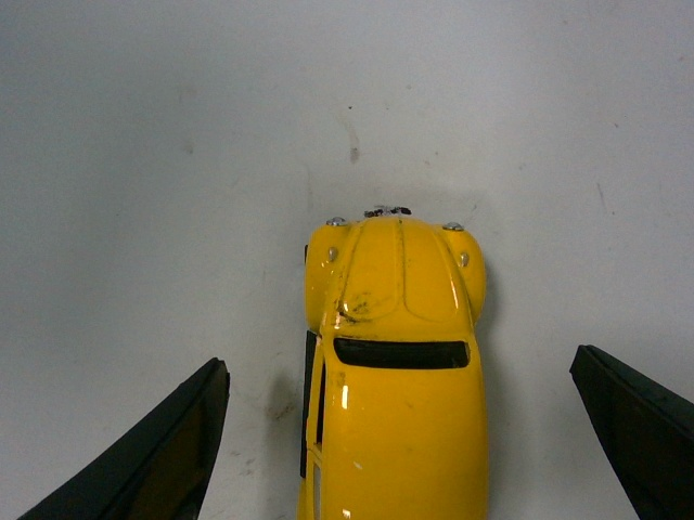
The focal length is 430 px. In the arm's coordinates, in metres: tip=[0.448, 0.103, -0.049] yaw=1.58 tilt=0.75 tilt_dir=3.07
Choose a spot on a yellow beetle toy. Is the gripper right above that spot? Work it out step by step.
Yellow beetle toy: pixel (396, 325)
Where the gripper would land: (381, 361)
Gap right in the picture: about 0.003 m
Gap up in the picture: about 0.008 m
Picture right, in the arm's axes = (cos(yaw), sin(yaw)) = (cos(1.58), sin(1.58)) = (-0.009, 1.000)
Picture up, in the arm's axes = (-sin(yaw), cos(yaw)) = (-1.000, -0.009)
Move = gap right * picture right + gap up * picture up = 0.003 * (-0.009, 1.000) + 0.008 * (-1.000, -0.009) = (-0.008, 0.003) m
Goal = tip + move = (0.448, 0.103) + (-0.008, 0.003) = (0.440, 0.106) m
Distance to move = sqrt((-0.008)^2 + 0.003^2) = 0.009 m
Lined up (within 0.02 m)? 0.009 < 0.02, so yes
